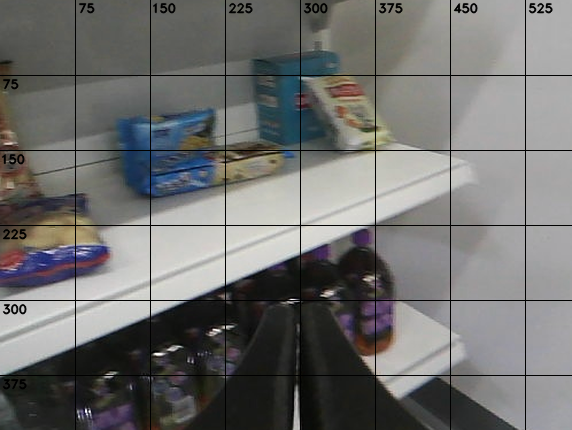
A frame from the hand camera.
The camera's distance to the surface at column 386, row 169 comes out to 81.8 cm.
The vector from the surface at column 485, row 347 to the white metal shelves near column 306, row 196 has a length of 59.9 cm.
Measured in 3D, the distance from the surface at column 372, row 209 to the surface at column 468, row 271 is 46.5 cm.
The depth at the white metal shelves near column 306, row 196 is 74.3 cm.
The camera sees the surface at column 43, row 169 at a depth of 87.1 cm.
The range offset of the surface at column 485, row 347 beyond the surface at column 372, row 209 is 37.0 cm.
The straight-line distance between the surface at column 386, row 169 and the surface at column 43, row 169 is 51.5 cm.
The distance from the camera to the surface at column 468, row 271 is 112.9 cm.
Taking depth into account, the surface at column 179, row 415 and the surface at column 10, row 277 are 28.1 cm apart.
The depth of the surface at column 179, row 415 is 71.9 cm.
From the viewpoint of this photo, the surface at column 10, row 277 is 55.9 cm away.
